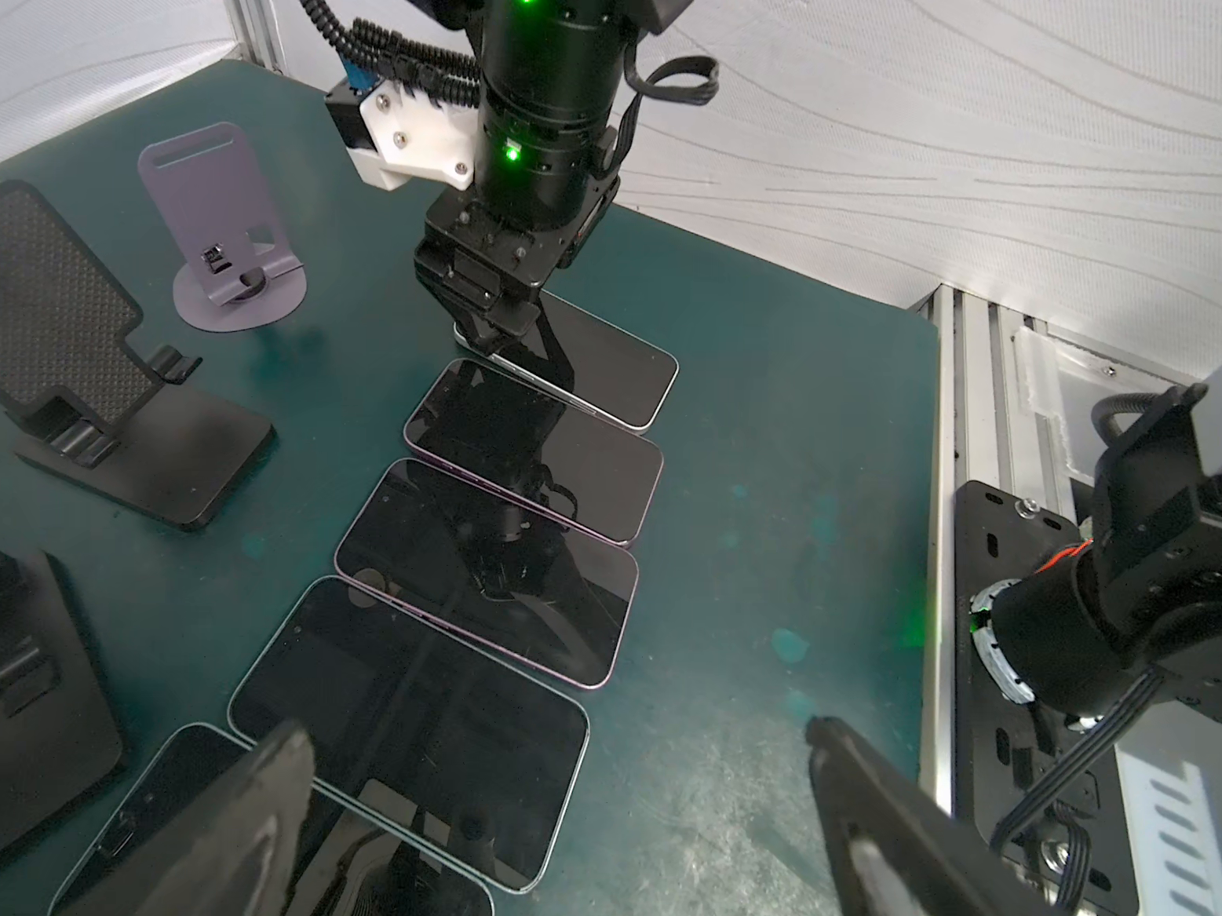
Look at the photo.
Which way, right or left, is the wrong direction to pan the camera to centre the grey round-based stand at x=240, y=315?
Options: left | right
right

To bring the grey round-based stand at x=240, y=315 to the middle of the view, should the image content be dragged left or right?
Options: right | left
right

